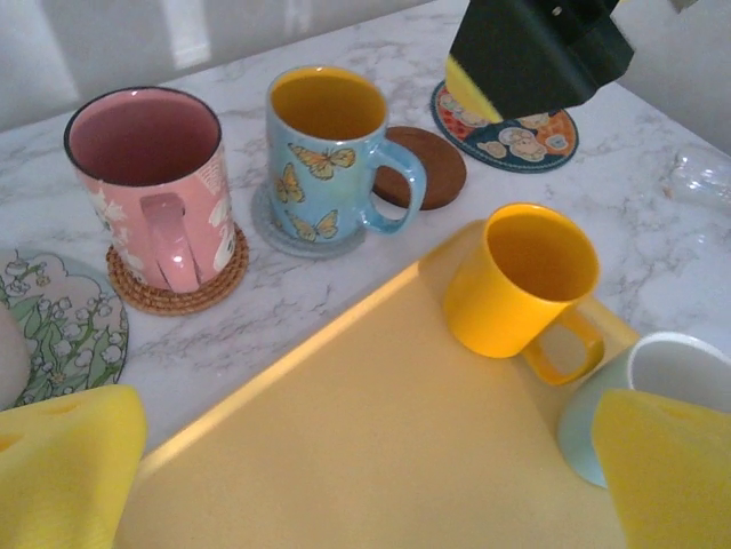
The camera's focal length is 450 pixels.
Query: Project the fingertip-to-light blue cup seen at (671, 365) vector onto the approach axis: how long is it?
(1) 0.143 m
(2) 0.299 m
Result: (1) 0.143 m
Query: Compute the distance from the fingertips to the yellow tray seen at (382, 437).
(1) 0.226 m
(2) 0.342 m
(3) 0.099 m
(4) 0.150 m
Result: (1) 0.226 m
Query: State whether the yellow cup seen at (519, 263) appears left or right of the gripper.
(1) left
(2) right
Result: (2) right
Query: Tool tip moves 0.5 m along its heading. Still short of the pink mug seen at (143, 145) afterwards?
(1) Yes
(2) No
Result: (2) No
Query: What direction, left or right, puts the gripper in line with the light blue cup seen at (671, 365)?
(1) left
(2) right
Result: (2) right
Query: need to line up on the butterfly-printed blue cup seen at (326, 113), how much each way
(1) left: 0.037 m; up: 0.007 m
(2) right: 0.037 m; up: 0.007 m
Result: (1) left: 0.037 m; up: 0.007 m
